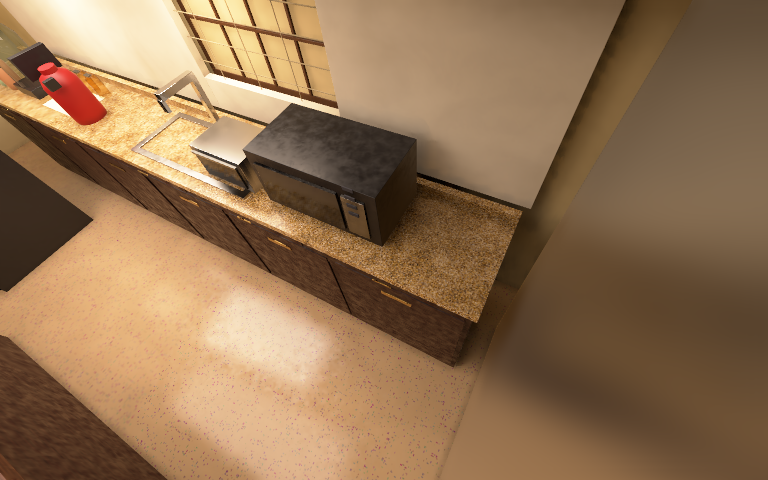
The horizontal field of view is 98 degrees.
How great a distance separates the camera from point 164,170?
193.2 cm

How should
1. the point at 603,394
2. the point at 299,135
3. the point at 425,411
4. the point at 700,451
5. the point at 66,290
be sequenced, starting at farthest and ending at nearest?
the point at 66,290, the point at 425,411, the point at 299,135, the point at 603,394, the point at 700,451

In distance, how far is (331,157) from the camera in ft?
4.531

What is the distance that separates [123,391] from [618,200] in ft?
9.321

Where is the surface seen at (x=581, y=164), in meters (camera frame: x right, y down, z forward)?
(0.817, -0.312, 1.381)

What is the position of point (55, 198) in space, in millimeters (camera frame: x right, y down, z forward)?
(-2687, -339, 2730)

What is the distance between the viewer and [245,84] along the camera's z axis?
196.2 centimetres

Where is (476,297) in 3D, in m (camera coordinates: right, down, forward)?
(0.375, 0.233, 1.353)

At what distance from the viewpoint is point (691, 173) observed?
0.352m

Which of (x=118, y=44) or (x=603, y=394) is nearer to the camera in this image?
(x=603, y=394)

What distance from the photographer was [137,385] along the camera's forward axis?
2.187m

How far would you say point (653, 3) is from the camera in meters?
0.911

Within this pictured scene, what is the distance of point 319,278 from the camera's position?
1971 mm

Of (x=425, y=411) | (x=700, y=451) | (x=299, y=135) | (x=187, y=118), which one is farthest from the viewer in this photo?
(x=187, y=118)

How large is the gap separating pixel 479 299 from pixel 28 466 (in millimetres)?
1908

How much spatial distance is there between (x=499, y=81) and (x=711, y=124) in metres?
0.938

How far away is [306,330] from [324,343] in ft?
0.537

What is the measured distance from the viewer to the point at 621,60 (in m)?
1.044

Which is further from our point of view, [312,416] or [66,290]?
[66,290]

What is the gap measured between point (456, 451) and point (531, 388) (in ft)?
3.593

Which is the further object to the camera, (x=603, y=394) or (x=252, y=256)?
(x=252, y=256)

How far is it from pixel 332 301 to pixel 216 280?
3.316 feet

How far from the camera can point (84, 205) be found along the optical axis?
3149 mm
